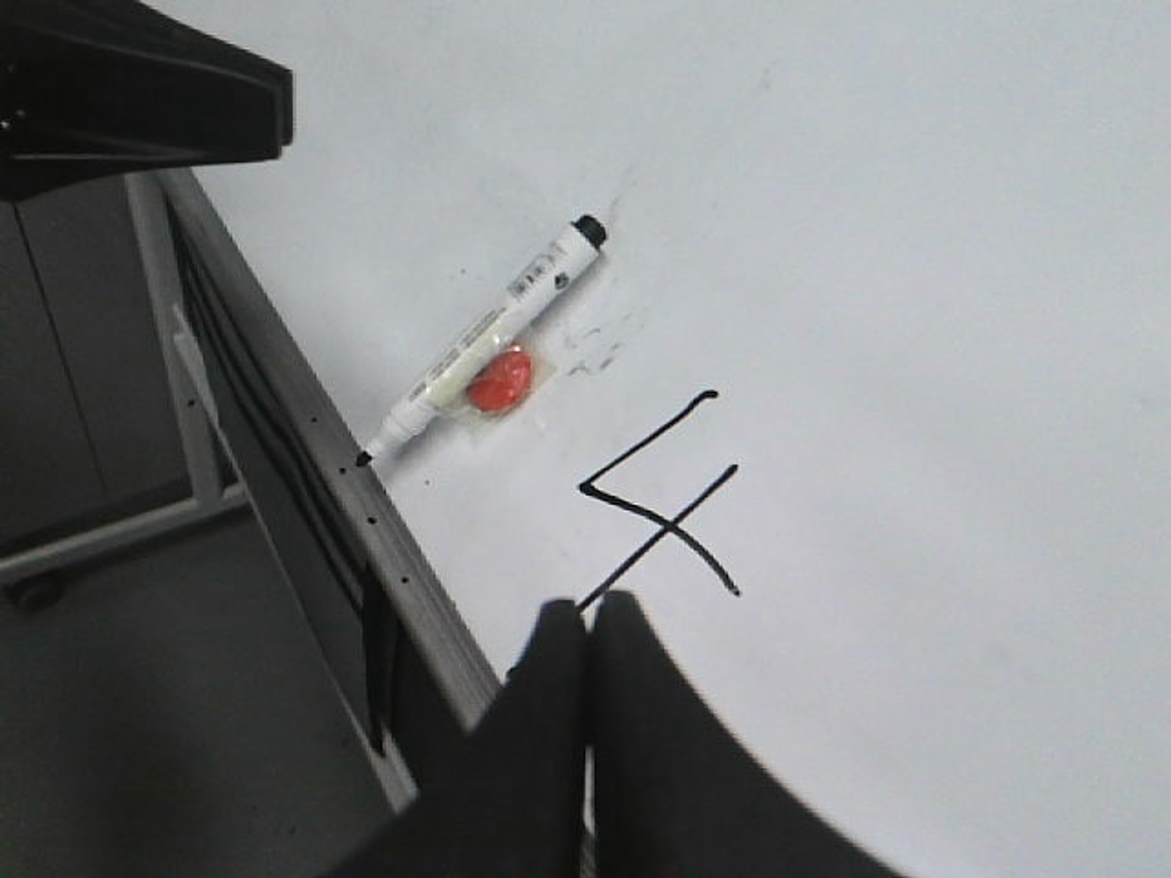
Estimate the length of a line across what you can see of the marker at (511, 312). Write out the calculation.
Real size ≈ 14.1 cm
Edges: (363, 465), (599, 223)
Size in the image = √((599 - 363)² + (465 - 223)²) = 338 px
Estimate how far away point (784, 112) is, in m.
0.325
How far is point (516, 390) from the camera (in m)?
0.346
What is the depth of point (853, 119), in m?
0.310
